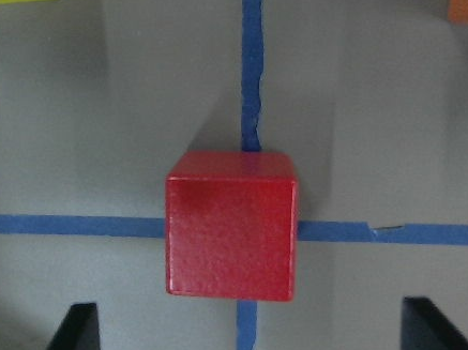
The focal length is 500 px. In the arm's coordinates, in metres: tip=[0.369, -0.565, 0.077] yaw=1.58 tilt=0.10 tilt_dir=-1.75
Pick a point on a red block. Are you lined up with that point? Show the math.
Red block: pixel (230, 200)
Where the gripper would land: (248, 276)
Gap right in the picture ≈ -0.006 m
Gap up in the picture ≈ 0.030 m
Picture right, in the arm's axes = (cos(yaw), sin(yaw)) = (cos(1.58), sin(1.58)) = (-0.009, 1.000)
Picture up, in the arm's axes = (-sin(yaw), cos(yaw)) = (-1.000, -0.009)
Move = gap right × picture right + gap up × picture up = -0.006 × (-0.009, 1.000) + 0.030 × (-1.000, -0.009) = (-0.030, -0.006) m
Target = tip + move = (0.369, -0.565) + (-0.030, -0.006) = (0.339, -0.571) m
Distance to move = √((-0.030)² + (-0.006)²) = 0.031 m
Lined up (within 0.02 m)? 0.031 ≥ 0.02, so no
